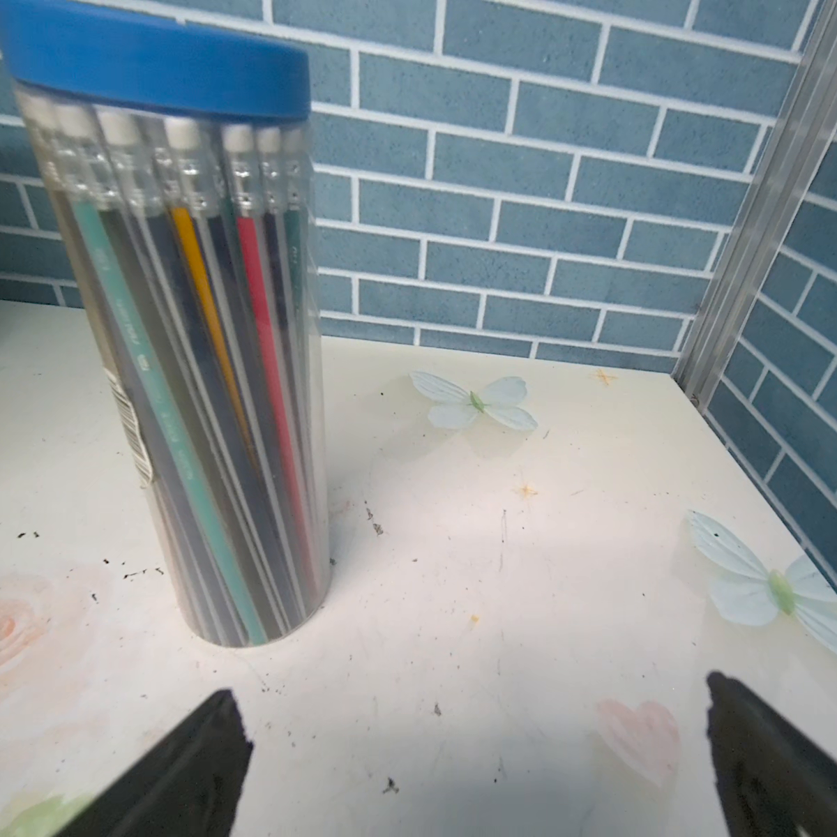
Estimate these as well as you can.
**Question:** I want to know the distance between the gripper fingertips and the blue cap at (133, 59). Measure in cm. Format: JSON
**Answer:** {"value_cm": 14.4}

